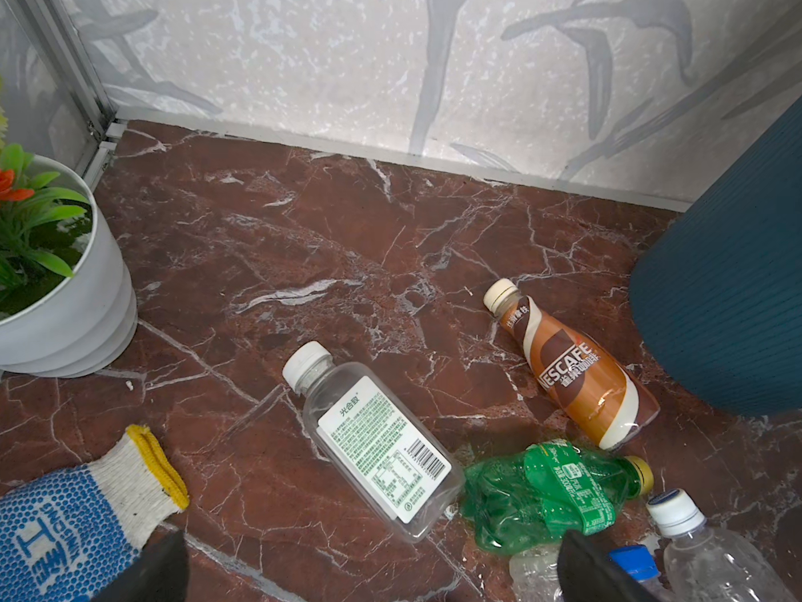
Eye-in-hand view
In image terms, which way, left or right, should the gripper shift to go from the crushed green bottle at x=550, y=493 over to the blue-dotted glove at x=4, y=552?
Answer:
Left.
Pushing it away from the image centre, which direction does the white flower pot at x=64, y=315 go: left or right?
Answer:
Left.
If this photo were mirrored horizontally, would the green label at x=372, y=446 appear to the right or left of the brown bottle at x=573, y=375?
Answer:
Right.
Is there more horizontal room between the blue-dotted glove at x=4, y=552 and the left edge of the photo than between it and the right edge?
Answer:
No.
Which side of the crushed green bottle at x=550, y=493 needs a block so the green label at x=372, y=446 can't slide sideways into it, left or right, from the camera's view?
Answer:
Left.
